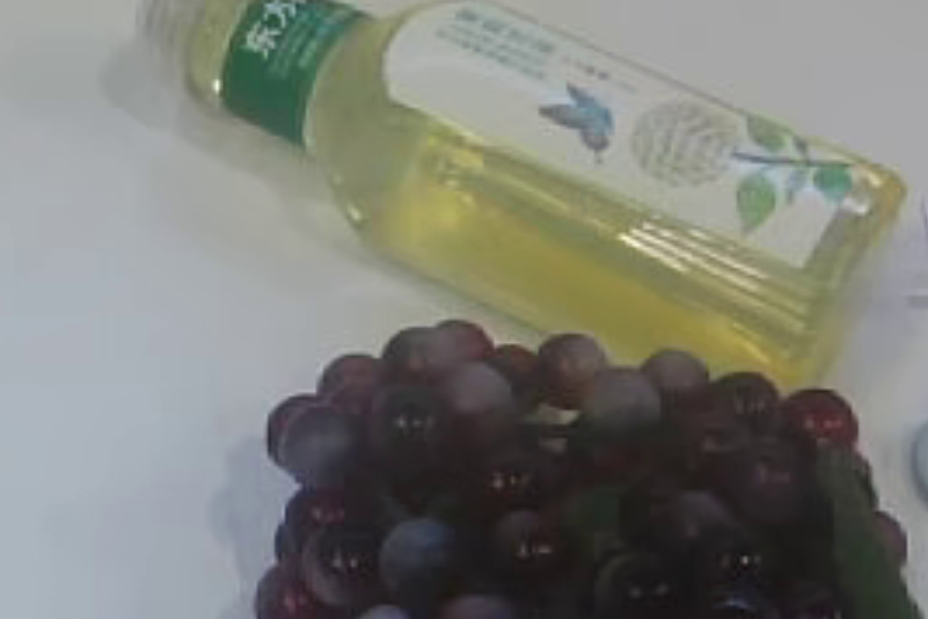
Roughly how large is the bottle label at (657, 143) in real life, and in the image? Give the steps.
True size ≈ 11.9 cm
Opposite edges: (398, 34), (836, 219)
Apparent size = √((836 − 398)² + (219 − 34)²) = 475 px
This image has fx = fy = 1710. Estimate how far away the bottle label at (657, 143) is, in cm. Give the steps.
Distance = focal length × true size ÷ apparent size = 1710 × 11.9 ÷ 475 = 42.8 cm
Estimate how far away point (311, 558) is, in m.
0.36
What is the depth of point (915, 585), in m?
0.41
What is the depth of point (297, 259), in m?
0.47
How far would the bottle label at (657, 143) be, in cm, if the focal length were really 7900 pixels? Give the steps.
Distance = focal length × true size ÷ apparent size = 7900 × 11.9 ÷ 475 = 197.9 cm
